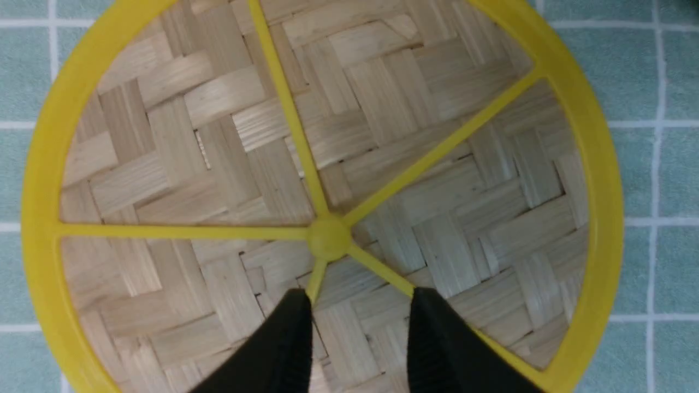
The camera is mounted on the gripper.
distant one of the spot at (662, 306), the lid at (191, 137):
the spot at (662, 306)
